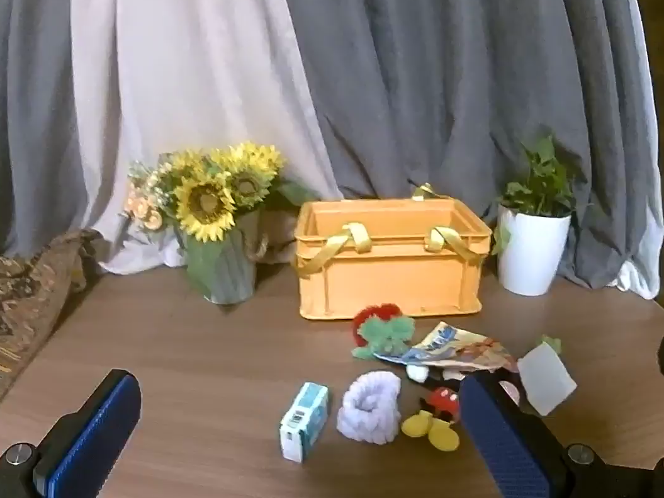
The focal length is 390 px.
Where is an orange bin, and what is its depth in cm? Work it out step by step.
Pixel: (410, 253)
Endpoints: (295, 261), (487, 254)
Size in pixels = √((487 - 295)² + (261 - 254)²) = 192 px
Actual size ≈ 28.8 cm
Depth = focal length × actual size / size in pixels = 390 × 28.8 / 192 = 58.5 cm
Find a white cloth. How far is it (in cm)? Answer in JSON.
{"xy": [186, 54], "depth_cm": 62.4}
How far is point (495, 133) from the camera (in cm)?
69.9
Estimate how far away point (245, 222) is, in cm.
61.2
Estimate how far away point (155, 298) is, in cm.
71.5
